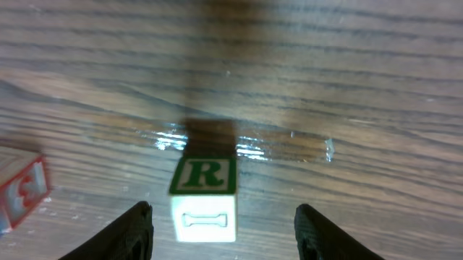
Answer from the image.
Operator: Sweeping your eyes across this photo in one direction, from which side, right or left, should you start so that the hammer-print cube seen at (x=203, y=185) is seen before the red-and-white block seen at (x=24, y=178)?
Robot: Right
Operator: Shifting my gaze from the red-and-white block seen at (x=24, y=178) to the hammer-print cube seen at (x=203, y=185) in this shot, do my eyes move right or left?
Robot: Right
